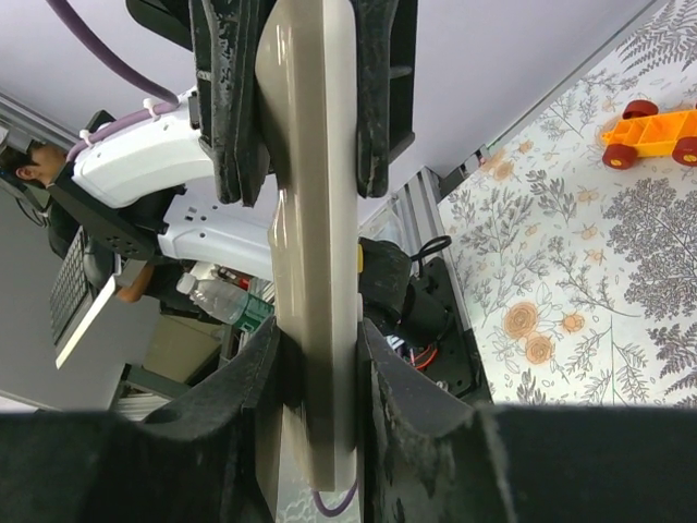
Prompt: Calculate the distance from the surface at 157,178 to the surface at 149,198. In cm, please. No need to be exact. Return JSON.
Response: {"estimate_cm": 8}

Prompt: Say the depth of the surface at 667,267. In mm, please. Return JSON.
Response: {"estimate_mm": 391}

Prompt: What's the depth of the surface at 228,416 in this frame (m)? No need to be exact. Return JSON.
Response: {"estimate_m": 0.07}

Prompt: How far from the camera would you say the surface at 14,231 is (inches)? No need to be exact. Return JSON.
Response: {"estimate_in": 79}

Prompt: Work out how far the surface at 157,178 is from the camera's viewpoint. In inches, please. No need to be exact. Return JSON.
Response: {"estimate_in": 15}

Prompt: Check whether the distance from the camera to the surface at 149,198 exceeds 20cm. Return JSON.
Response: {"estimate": true}

